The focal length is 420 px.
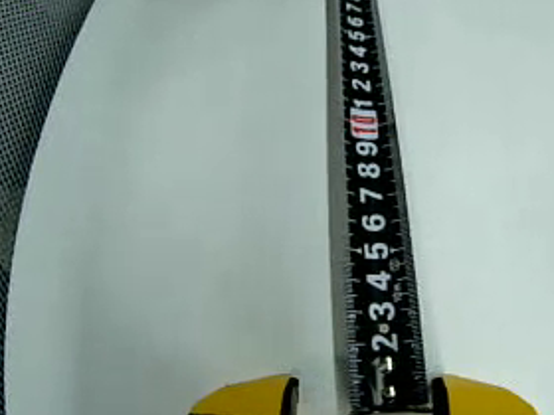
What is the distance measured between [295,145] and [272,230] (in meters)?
0.036

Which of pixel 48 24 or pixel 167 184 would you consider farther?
pixel 48 24

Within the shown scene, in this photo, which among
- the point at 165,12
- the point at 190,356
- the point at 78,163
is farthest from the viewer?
the point at 165,12

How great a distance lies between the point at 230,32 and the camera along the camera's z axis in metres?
0.201

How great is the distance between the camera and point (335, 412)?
12.7cm

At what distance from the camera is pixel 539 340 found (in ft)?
0.393

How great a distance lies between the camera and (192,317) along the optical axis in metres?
0.150

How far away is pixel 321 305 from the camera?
14.2 centimetres

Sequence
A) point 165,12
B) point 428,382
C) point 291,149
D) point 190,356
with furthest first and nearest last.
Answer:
point 165,12
point 291,149
point 190,356
point 428,382

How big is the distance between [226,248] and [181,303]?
27 mm

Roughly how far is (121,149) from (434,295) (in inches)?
5.81

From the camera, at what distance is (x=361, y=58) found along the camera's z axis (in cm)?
17.2

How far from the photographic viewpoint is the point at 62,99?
210mm

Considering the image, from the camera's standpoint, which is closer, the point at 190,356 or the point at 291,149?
the point at 190,356

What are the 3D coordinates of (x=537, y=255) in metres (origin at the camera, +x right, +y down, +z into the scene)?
(0.093, 0.020, 0.130)

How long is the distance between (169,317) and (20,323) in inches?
3.21

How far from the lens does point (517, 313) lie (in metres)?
0.125

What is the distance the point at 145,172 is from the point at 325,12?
0.117 meters

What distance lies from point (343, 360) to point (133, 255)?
91 millimetres

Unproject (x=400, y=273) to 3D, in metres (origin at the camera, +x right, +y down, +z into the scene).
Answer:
(0.040, 0.022, 0.133)

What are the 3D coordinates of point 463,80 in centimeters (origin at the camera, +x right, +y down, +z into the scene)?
(8.1, -5.6, 16.4)

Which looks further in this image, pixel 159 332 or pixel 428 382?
pixel 159 332

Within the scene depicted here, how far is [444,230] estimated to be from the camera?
0.466 feet
